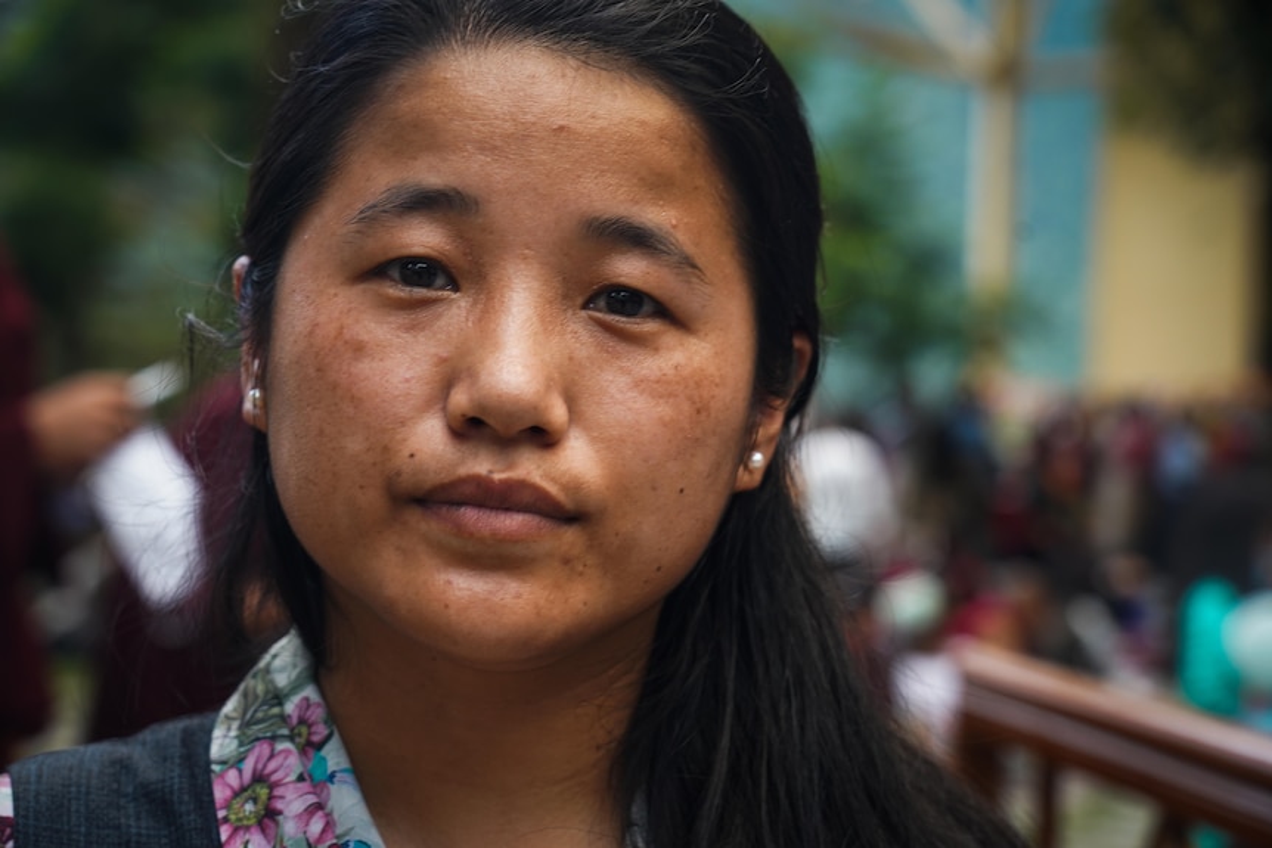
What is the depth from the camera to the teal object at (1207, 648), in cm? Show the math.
Edges: (1209, 576), (1209, 711)
Real span parallel to the image plane ≈ 35.0 cm
Span in pixels = 711 - 576 = 135 px
Focal length ≈ 1480 px
Depth = focal length · real span / span in pixels = 1480 · 35.0 / 135 = 383.7 cm
